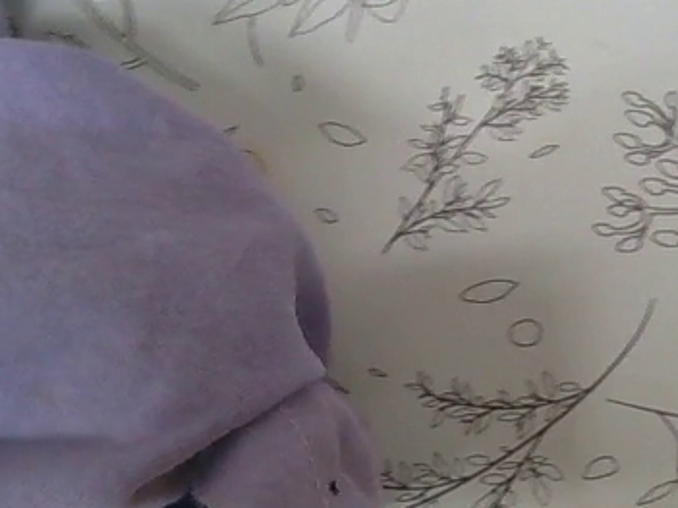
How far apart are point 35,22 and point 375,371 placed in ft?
0.35

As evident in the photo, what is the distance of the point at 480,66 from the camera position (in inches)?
6.25

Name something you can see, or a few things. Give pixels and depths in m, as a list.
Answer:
- shirt [31, 311]: 0.102 m

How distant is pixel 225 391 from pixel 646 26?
116 mm

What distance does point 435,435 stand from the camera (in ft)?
0.49

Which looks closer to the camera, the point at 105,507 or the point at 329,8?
the point at 105,507

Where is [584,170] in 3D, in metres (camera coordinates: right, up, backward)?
(0.051, 0.017, -0.152)

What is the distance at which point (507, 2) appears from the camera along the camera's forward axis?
0.16m

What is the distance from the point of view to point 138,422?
0.10 meters

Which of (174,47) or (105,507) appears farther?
(174,47)

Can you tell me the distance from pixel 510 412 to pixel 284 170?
0.07m

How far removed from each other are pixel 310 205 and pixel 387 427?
4.8cm

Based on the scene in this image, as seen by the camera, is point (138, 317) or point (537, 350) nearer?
point (138, 317)

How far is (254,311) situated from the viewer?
0.11 metres

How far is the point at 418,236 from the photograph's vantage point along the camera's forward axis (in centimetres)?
15.5

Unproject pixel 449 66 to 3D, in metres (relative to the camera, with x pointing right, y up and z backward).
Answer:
(0.024, 0.040, -0.160)

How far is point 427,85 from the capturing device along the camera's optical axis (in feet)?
0.53

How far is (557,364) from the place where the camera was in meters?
0.15
